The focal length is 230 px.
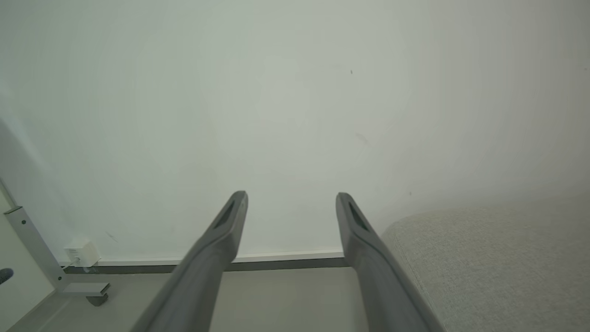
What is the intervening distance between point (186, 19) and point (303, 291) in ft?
2.631

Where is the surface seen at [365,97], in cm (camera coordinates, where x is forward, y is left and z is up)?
(54.9, -17.7, 21.5)

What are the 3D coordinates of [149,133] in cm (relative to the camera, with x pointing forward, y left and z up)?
(64.0, 41.5, 14.9)

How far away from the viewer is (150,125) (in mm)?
631

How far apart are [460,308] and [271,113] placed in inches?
20.97

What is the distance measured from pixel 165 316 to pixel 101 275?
45.04 inches

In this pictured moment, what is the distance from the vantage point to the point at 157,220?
2.495ft

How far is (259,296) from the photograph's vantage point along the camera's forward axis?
70.8cm

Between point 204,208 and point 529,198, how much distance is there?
959mm

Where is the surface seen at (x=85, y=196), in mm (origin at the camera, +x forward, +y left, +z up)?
(751, 715, -41)

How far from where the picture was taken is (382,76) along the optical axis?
1.726 ft

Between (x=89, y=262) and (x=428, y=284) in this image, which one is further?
(x=89, y=262)

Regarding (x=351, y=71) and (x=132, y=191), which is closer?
(x=351, y=71)

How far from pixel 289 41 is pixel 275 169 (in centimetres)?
32.1

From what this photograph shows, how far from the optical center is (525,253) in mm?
263

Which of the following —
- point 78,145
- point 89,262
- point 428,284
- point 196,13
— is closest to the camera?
point 428,284

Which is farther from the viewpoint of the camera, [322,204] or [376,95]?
[322,204]

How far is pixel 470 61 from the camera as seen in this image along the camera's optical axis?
0.491 m

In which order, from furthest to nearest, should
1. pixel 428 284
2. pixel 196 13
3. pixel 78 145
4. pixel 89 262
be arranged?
pixel 89 262 → pixel 78 145 → pixel 196 13 → pixel 428 284

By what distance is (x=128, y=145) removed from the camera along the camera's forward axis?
662mm

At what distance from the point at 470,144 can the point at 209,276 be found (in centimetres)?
70.6

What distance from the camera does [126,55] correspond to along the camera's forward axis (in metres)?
0.563

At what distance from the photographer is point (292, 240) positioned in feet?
2.434
